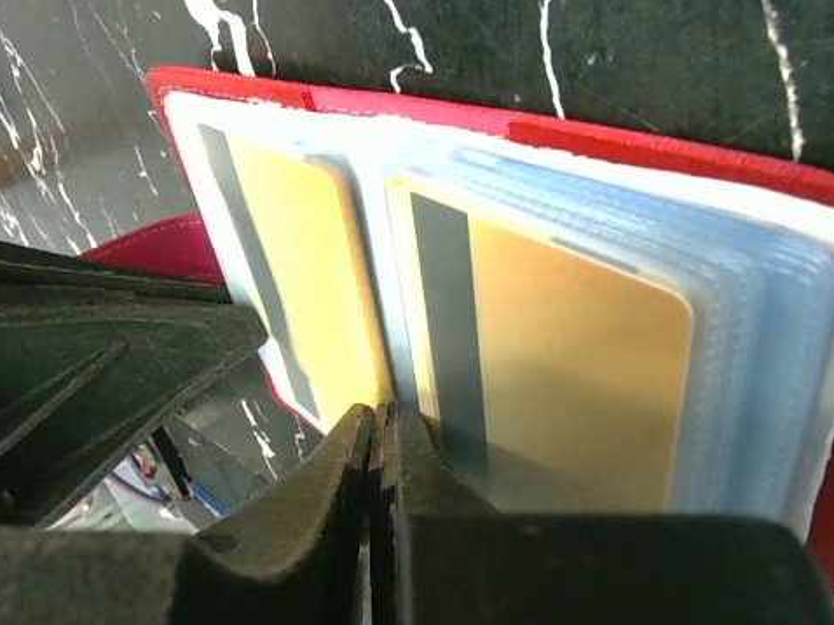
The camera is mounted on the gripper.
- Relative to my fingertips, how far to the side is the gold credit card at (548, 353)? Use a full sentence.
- For the fingers to line up with the gold credit card at (548, 353), the hand should shift 2.7 centimeters right.
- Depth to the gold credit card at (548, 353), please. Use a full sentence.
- The z-distance from the camera to the gold credit card at (548, 353) is 10.0 centimeters.
